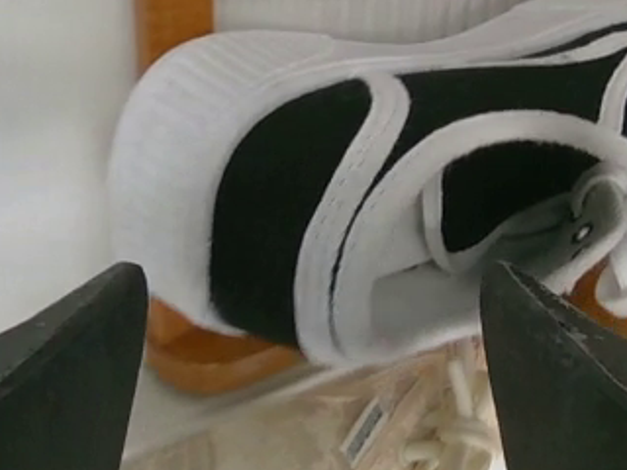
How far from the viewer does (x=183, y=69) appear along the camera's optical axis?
183mm

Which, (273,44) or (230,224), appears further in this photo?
(273,44)

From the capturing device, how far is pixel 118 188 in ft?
0.617

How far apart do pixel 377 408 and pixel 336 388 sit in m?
0.016

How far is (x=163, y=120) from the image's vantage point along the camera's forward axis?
0.178 m

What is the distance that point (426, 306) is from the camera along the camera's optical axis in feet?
0.602

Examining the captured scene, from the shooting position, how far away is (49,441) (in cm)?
9.8

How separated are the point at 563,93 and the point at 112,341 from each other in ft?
0.404

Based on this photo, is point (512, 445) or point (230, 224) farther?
point (230, 224)

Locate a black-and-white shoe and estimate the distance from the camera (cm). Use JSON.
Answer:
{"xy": [371, 171], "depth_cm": 15.5}

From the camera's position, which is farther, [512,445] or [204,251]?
[204,251]

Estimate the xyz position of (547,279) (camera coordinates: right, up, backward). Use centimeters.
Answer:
(6.1, -1.1, -19.8)

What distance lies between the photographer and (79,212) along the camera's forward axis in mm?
232

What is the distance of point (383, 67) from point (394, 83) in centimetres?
1.0

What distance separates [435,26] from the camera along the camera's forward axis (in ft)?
0.900

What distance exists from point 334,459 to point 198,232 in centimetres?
10.8

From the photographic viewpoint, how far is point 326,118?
16.5 cm

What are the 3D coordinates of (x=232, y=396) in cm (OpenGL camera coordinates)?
(-2.6, -5.1, -24.8)
